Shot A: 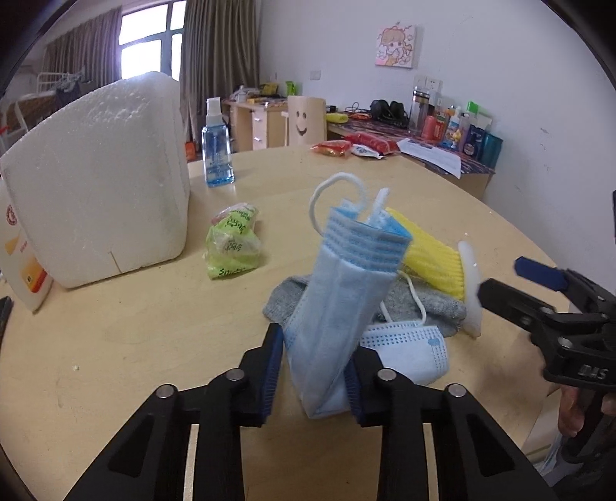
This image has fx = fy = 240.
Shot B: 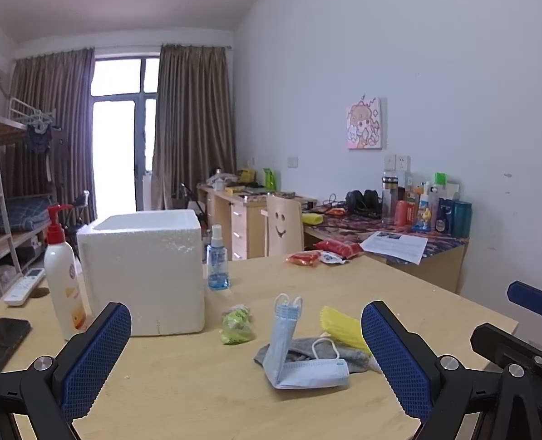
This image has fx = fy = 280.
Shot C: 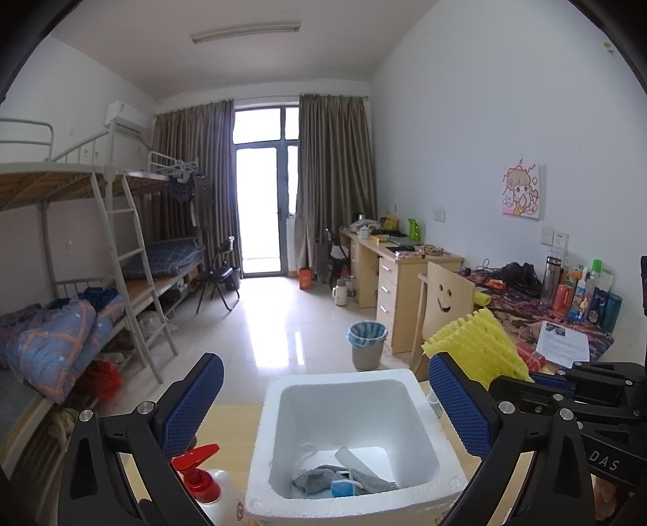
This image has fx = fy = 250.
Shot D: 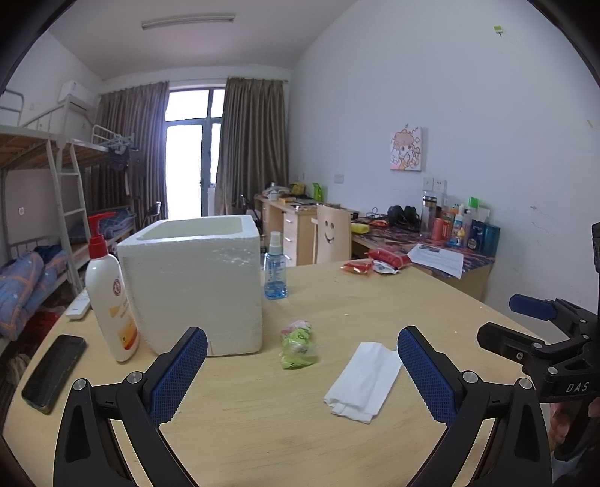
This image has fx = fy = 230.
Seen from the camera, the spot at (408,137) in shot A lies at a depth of 77.2 cm.
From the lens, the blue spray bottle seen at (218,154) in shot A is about 28.0 cm away.
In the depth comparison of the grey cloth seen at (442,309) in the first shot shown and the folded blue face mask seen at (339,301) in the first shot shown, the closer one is the folded blue face mask.
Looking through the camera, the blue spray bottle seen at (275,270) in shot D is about 43.0 cm away.
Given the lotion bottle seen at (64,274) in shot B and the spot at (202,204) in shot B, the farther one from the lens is the spot at (202,204) in shot B.
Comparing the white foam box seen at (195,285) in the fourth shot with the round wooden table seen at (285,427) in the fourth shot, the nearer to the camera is the round wooden table.
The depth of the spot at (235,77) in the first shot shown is 237.7 cm.
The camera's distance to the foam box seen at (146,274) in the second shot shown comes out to 34.1 cm.
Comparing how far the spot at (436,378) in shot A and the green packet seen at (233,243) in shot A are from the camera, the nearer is the spot at (436,378) in shot A.
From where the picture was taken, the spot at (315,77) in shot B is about 192.7 cm away.
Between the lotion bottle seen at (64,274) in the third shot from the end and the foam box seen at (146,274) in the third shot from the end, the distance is 12.2 cm.
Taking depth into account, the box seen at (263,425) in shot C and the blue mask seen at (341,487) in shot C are 10.0 cm apart.
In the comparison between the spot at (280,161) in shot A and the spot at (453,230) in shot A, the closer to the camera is the spot at (453,230) in shot A.
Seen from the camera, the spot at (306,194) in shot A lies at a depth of 29.7 cm.
